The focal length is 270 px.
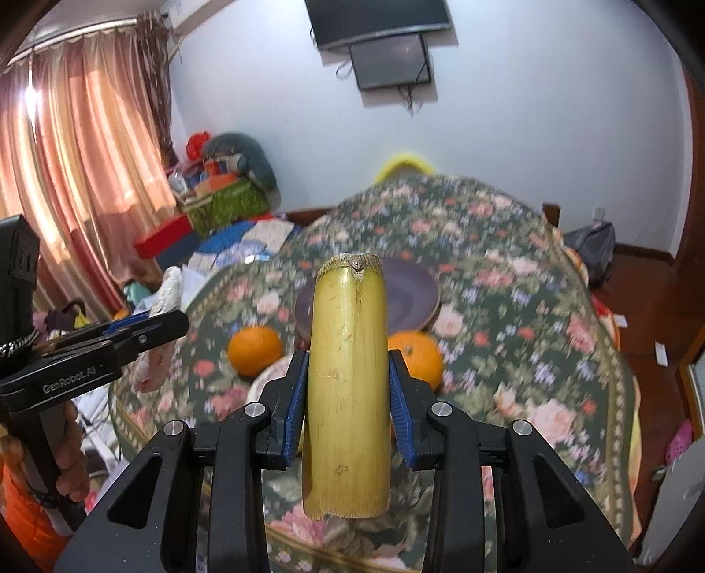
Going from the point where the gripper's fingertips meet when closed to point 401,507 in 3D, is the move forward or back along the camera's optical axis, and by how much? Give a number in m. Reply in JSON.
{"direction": "forward", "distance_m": 0.024}

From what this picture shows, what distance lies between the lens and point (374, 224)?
0.581 meters

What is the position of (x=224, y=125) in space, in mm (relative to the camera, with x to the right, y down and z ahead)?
(-870, -1201, 1563)

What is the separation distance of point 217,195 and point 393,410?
168.3 centimetres

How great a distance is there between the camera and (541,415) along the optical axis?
0.194 metres

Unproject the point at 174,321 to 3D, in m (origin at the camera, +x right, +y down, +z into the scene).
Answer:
(-0.109, 0.019, 0.150)

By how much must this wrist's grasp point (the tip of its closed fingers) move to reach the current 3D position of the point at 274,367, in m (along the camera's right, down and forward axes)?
(-0.076, 0.043, 0.149)

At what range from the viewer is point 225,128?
1572 millimetres

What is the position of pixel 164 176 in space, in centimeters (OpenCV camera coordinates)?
(-124.5, -79.6, 145.8)

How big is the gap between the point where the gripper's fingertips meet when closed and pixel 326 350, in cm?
3.2

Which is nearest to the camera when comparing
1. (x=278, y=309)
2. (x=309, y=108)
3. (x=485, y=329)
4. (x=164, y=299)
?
(x=164, y=299)

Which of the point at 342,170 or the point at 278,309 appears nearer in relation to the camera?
the point at 278,309

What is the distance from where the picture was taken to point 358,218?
68.0 cm

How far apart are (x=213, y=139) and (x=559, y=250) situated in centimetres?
194.6

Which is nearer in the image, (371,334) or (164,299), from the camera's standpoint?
(371,334)

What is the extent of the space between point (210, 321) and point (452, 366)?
34.4 cm

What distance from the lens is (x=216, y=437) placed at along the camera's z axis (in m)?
0.067

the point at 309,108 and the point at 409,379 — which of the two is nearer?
the point at 409,379

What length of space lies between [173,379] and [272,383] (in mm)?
299

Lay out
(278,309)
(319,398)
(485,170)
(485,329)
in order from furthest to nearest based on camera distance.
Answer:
(485,170) → (278,309) → (485,329) → (319,398)

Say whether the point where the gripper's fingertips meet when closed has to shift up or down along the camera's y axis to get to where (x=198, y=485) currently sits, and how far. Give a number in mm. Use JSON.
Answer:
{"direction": "down", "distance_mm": 21}

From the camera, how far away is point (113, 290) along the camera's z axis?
129.4 cm

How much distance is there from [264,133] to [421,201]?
1.429 meters

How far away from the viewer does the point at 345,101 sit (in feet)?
4.144

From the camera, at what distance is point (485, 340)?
0.905 feet

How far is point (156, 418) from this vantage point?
0.249m

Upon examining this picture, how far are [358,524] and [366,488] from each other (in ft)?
0.419
